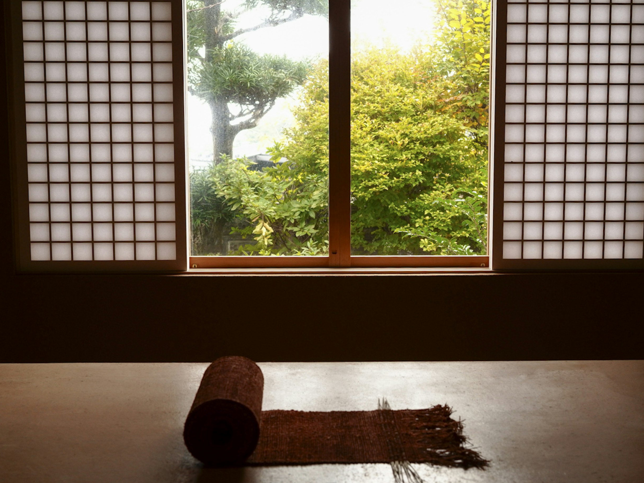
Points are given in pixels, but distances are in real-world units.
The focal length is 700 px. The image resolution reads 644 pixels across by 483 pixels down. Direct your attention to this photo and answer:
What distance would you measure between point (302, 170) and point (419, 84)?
1534 millimetres

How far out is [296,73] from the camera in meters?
4.46

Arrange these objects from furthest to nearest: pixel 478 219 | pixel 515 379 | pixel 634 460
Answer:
pixel 478 219 → pixel 515 379 → pixel 634 460

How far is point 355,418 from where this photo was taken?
162 centimetres

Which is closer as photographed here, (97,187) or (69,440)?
(69,440)

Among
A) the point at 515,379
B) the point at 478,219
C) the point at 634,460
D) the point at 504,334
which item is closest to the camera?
the point at 634,460

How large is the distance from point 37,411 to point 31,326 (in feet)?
6.79

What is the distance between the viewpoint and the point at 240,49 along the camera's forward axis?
14.0ft

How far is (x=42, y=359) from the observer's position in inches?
143

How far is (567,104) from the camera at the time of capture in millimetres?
3622

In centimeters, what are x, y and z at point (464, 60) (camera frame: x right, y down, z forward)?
(114, -144, 560)

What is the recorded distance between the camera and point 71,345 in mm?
3621

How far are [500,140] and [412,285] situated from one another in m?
0.88

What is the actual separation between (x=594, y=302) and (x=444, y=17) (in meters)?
2.82

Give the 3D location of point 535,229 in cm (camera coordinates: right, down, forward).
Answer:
(114, -6, 371)

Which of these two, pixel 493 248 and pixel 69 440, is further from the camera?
pixel 493 248

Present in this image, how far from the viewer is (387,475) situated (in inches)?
53.1

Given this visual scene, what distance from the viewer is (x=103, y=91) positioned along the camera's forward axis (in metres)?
3.64

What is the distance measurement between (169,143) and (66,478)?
2485mm

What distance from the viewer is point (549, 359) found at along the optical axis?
3.68 m

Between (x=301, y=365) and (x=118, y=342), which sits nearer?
(x=301, y=365)

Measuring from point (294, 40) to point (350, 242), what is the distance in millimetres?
1259

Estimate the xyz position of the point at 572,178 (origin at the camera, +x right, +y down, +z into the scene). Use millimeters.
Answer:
(1325, -336, 3684)
